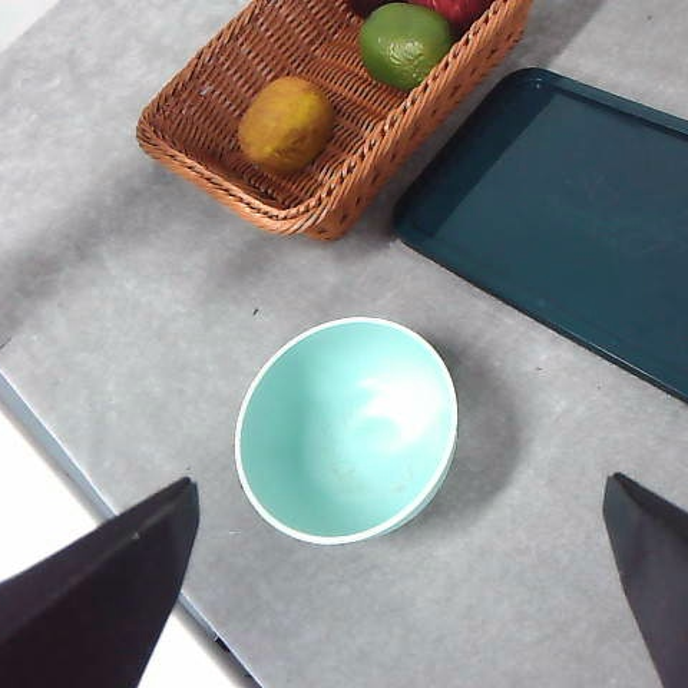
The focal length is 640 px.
(1) which way in the cam pic up or down so the jaws face the green fruit @ (404, 43)
Solution: up
(2) Tell me the sideways offset of the yellowish fruit @ (285, 125) relative to the end effector. (in cm)
Solution: 7.9 cm left
(3) How should I move — left/right, up/down — so the gripper aims at the basket @ (318, 215), in cm?
Solution: 5.0 cm left; 0.2 cm up
(4) Given the gripper's current pointing direction, how far ahead of the fingertips is the mint-green bowl @ (347, 426), in cm?
Solution: 23.9 cm
(5) How far is the basket @ (318, 215) in front of your fingers, counting only the gripper's forward direction, in cm?
Solution: 28.7 cm
(6) How far must the end effector move forward until its tips are level with the yellowish fruit @ (285, 125), in cm?
Solution: 36.6 cm
(7) The plate @ (634, 230), relative to the gripper: left side or right side?
Solution: right
(8) Should you shift left or right to be lined up with the mint-green bowl @ (347, 426)?
Solution: left
